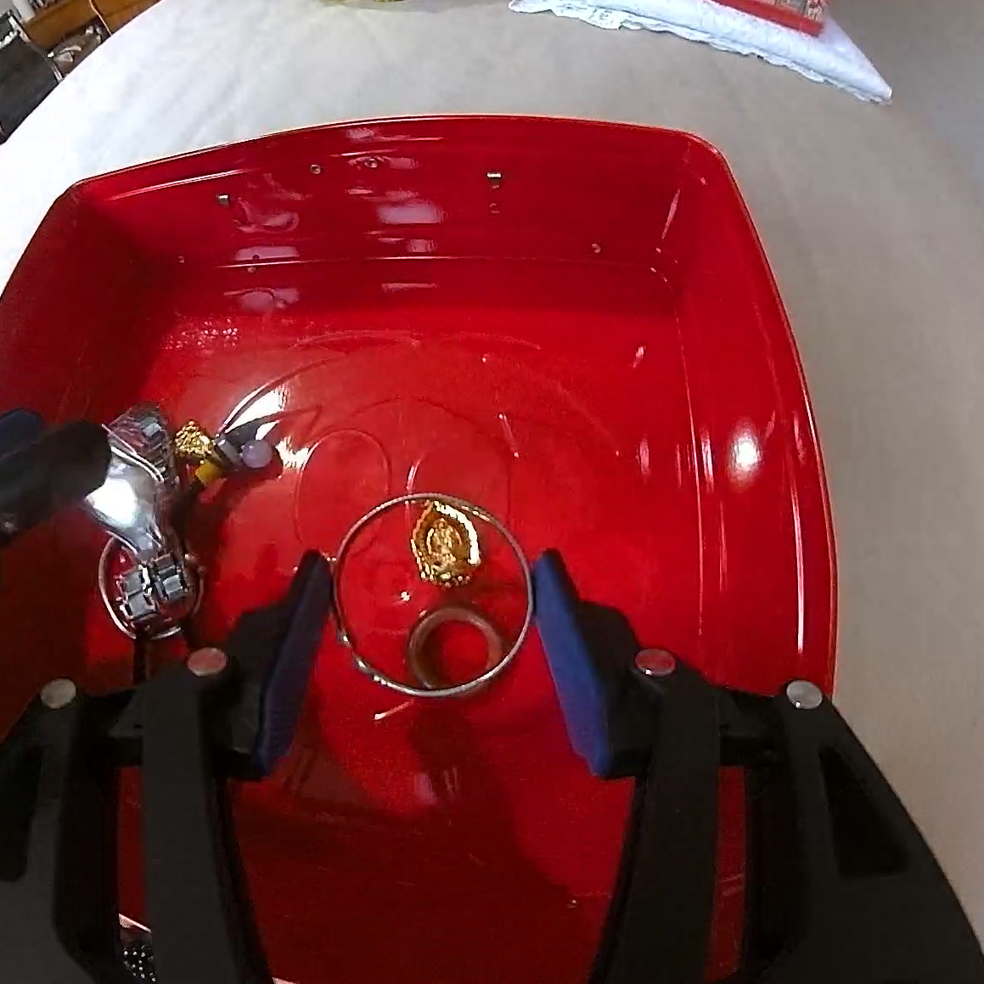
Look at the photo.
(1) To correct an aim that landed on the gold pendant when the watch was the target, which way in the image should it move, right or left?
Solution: left
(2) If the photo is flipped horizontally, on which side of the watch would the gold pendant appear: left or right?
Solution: left
